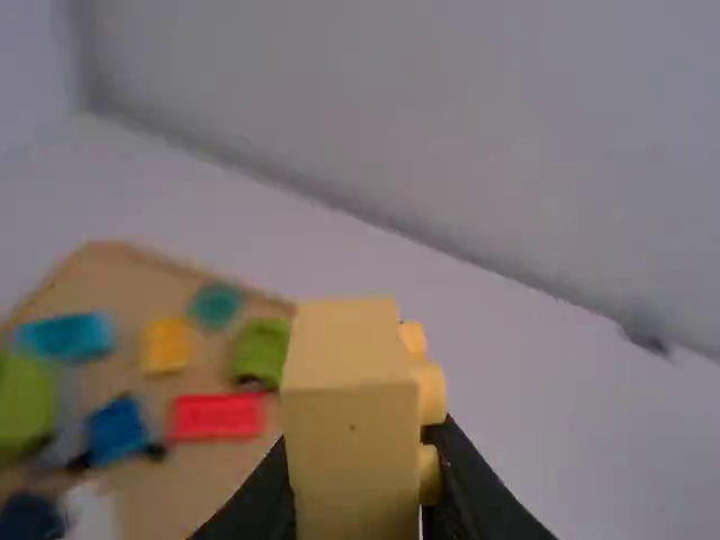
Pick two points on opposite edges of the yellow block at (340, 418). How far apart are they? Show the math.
Real size ≈ 2.1 cm
Edges: (280, 418), (422, 418)
Size in the image = 422 - 280 = 142 px
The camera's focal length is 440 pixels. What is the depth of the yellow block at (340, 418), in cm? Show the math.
Distance from the camera = focal length * real size / size in the image = 440 * 2.1 / 142 = 6.5 cm
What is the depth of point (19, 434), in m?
0.25
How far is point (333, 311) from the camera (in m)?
0.09
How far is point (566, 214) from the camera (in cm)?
49.5
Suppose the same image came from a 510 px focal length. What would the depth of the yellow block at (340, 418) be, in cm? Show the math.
Distance from the camera = focal length * real size / size in the image = 510 * 2.1 / 142 = 7.5 cm
